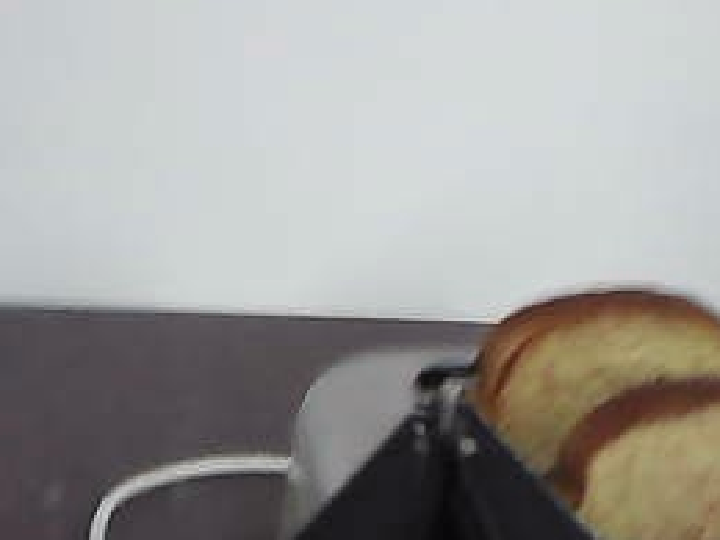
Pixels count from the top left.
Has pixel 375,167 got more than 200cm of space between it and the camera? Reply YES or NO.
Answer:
NO.
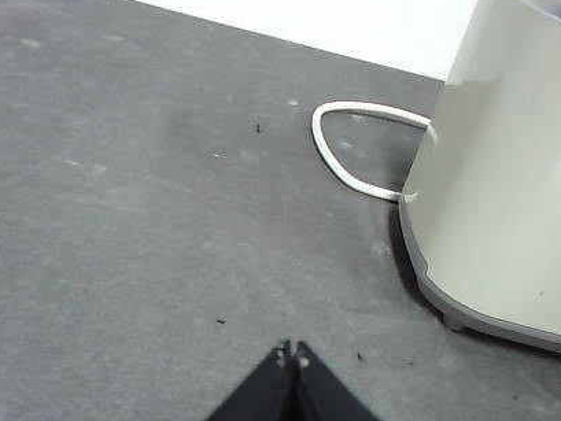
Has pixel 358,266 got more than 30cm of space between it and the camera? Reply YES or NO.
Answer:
YES.
